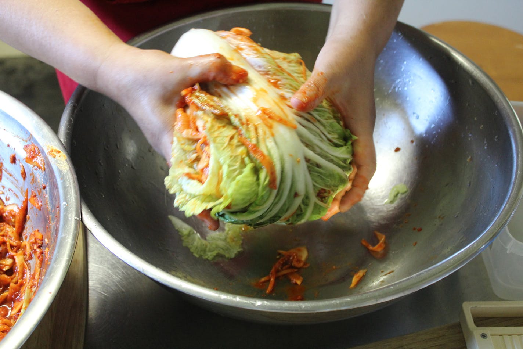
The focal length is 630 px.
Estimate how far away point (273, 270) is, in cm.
71.0
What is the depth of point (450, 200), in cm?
72.0
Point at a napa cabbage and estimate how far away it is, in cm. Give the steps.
Location: (256, 140)
Opposite edges: (187, 32), (306, 220)
Apparent size = √((306 − 187)² + (220 − 32)²) = 222 px
Actual size ≈ 22.0 cm
Distance from the camera = focal length × actual size ÷ apparent size = 630 × 22.0 ÷ 222 = 62.4 cm
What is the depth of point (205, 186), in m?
0.59
